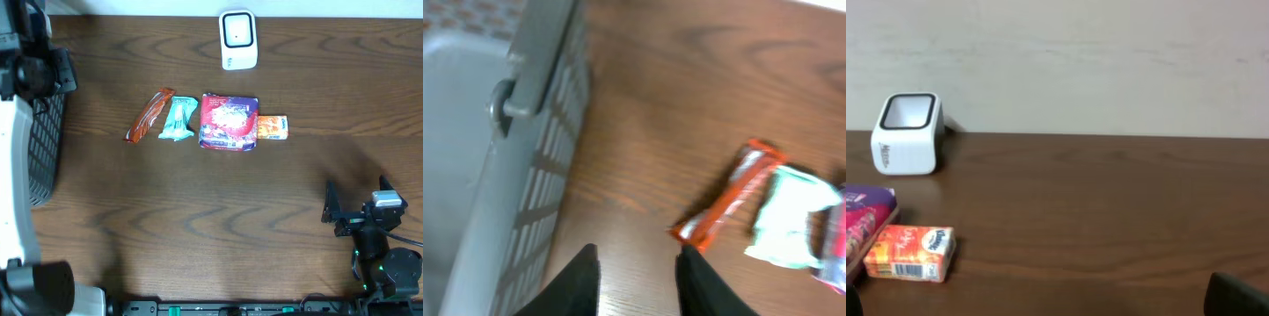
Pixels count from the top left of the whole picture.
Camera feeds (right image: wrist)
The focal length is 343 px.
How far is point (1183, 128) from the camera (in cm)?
58.9
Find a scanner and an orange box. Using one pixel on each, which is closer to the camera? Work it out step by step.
Scanner: at (907, 133), depth ≈ 46.5 cm
Orange box: at (907, 254), depth ≈ 30.1 cm
Compare the depths: 30.1 < 46.5
Closer: orange box
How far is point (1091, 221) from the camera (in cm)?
38.9
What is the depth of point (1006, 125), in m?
0.614
